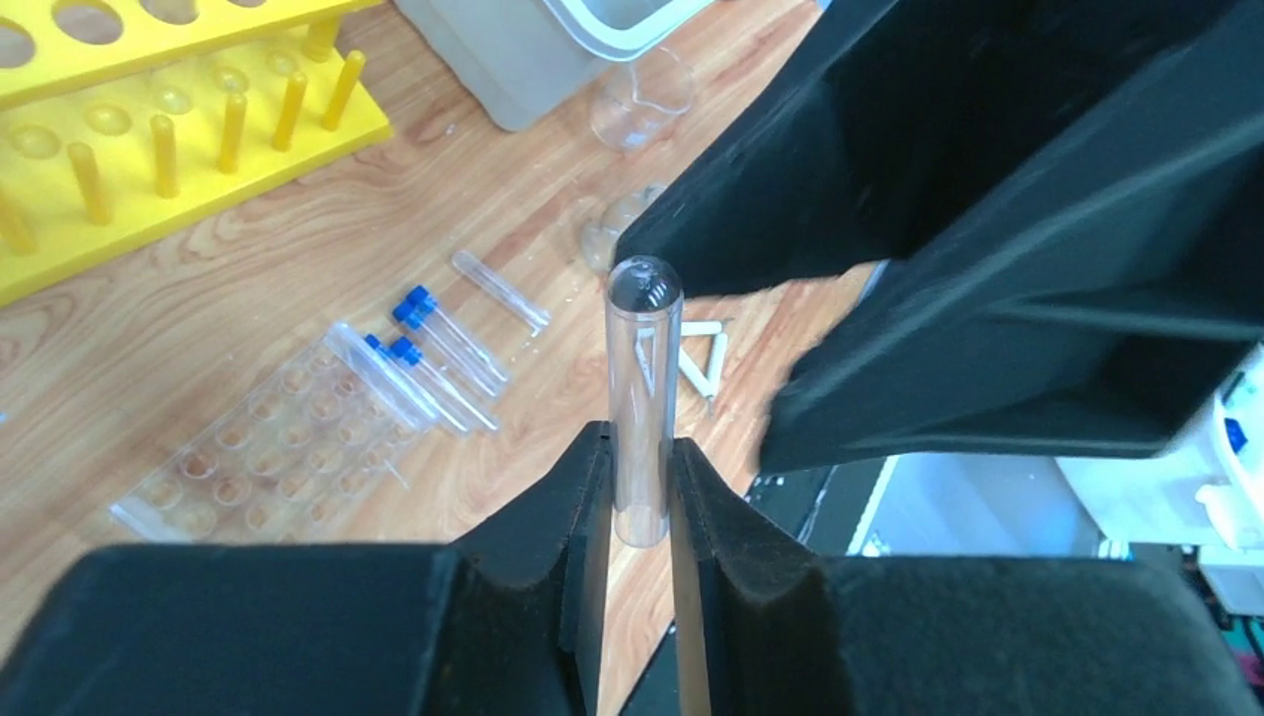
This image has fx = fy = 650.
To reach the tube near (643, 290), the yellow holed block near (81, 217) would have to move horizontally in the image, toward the right.
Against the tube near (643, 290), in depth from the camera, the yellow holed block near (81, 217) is farther.
